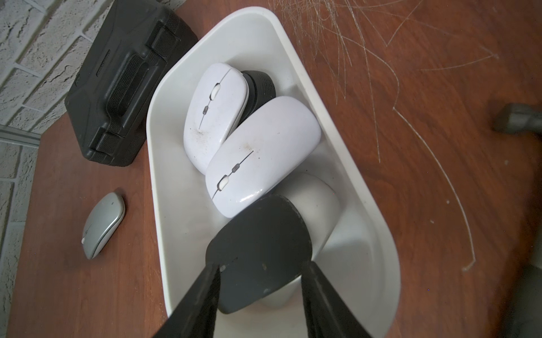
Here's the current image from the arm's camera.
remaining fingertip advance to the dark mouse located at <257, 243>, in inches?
1.3 in

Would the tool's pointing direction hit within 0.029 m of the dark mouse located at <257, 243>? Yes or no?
yes

